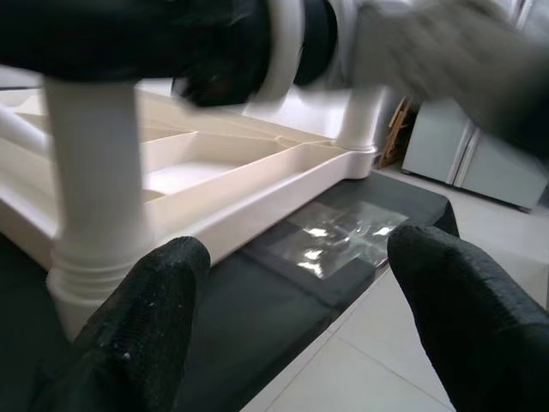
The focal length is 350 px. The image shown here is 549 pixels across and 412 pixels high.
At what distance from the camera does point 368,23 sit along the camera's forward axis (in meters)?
0.177

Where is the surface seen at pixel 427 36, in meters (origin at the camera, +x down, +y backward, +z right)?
(-0.080, -0.168, 0.071)

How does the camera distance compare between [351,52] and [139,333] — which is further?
[351,52]

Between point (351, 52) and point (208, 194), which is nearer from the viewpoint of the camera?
point (351, 52)

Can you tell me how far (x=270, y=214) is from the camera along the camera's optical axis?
13.50 inches

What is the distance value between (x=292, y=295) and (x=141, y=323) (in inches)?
8.31

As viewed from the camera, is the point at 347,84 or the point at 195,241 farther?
the point at 347,84

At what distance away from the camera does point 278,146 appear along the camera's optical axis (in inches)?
18.80

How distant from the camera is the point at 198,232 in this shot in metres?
0.262

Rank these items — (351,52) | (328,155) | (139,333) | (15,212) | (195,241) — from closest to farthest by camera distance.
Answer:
(139,333), (195,241), (351,52), (15,212), (328,155)

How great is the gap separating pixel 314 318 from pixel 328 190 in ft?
0.734

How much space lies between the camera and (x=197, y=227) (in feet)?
0.869

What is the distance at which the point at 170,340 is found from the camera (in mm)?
70

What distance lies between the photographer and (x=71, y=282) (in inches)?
7.39

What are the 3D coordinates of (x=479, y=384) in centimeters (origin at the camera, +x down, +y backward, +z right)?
(3.3, -6.4, 3.6)

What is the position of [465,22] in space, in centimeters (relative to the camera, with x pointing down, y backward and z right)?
(-8.4, -16.1, 8.5)

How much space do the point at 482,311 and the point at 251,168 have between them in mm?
344

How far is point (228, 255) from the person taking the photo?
29.7 centimetres

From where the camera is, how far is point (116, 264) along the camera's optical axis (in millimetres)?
190

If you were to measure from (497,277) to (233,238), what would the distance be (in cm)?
24.6

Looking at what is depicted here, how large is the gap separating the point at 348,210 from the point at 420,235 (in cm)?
32.1

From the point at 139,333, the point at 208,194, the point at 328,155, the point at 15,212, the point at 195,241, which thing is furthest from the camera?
the point at 328,155

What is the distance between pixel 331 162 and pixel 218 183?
0.516 feet
